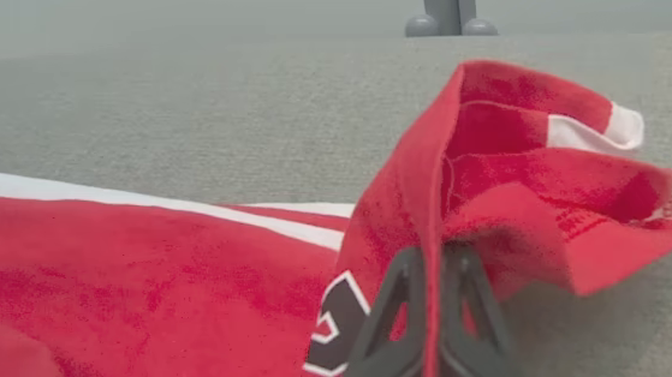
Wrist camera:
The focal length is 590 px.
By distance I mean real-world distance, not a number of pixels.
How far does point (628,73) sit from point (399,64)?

roughly 4.6 inches

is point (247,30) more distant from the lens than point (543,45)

yes

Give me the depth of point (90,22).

roughly 32.7 inches

